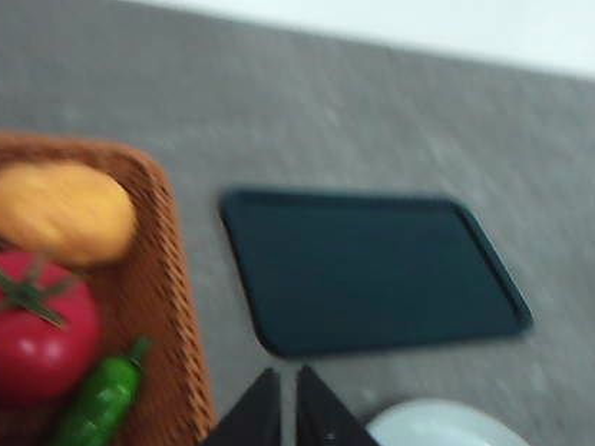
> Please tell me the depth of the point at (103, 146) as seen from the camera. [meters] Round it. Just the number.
0.44
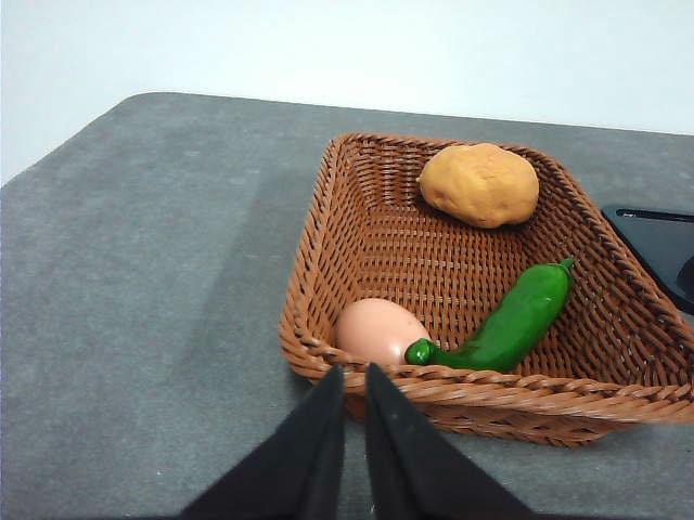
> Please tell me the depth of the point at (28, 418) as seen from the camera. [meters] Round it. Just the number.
0.24
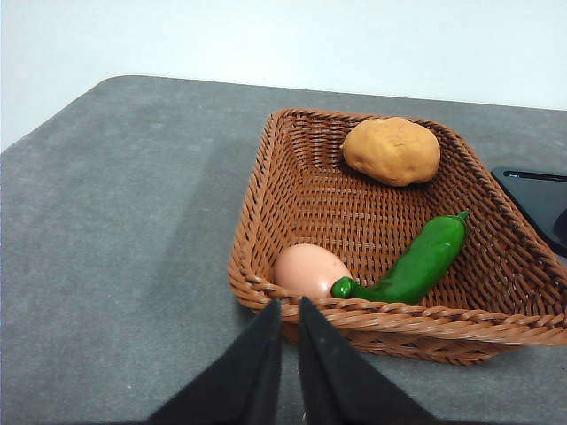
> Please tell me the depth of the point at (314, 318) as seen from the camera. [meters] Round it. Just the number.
0.11
